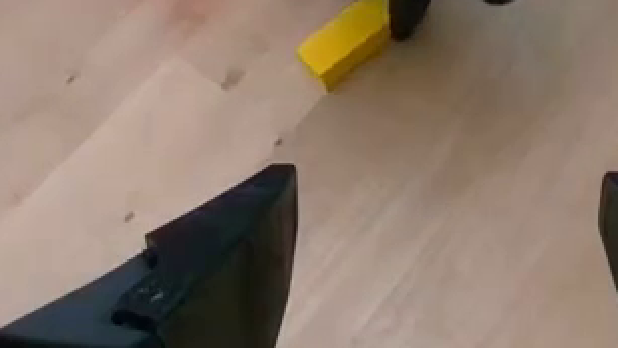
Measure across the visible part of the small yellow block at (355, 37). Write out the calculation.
True span ≈ 2.8 cm
Opposite edges: (339, 16), (371, 57)
Span in pixels = √((371 - 339)² + (57 - 16)²) = 52 px
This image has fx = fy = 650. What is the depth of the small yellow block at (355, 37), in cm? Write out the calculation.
Distance from the camera = focal length · true span / span in pixels = 650 · 2.8 / 52 = 35.0 cm
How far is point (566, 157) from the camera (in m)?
0.314
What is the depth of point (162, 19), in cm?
39.3
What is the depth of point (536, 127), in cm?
32.4
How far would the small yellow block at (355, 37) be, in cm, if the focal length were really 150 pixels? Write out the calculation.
Distance from the camera = focal length · true span / span in pixels = 150 · 2.8 / 52 = 8.1 cm
